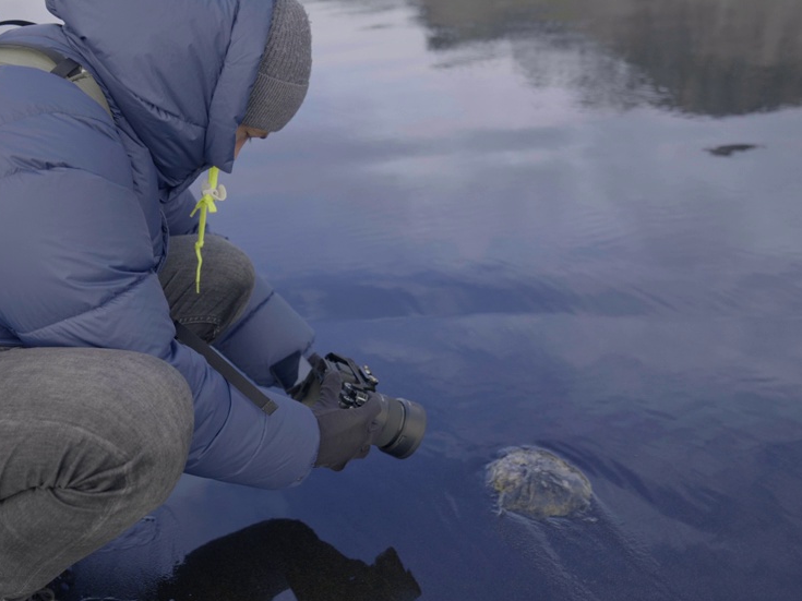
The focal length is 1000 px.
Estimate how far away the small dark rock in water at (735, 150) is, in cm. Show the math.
Opposite edges: (706, 151), (758, 146)
True size ≈ 21.7 cm
Size in the image = √((758 − 706)² + (151 − 146)²) = 52 px
Depth = focal length × true size ÷ size in the image = 1000 × 21.7 ÷ 52 = 417.3 cm
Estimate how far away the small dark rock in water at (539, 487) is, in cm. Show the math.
Opposite edges: (484, 482), (590, 482)
True size ≈ 24.6 cm
Size in the image = 590 − 484 = 106 px
Depth = focal length × true size ÷ size in the image = 1000 × 24.6 ÷ 106 = 232.1 cm
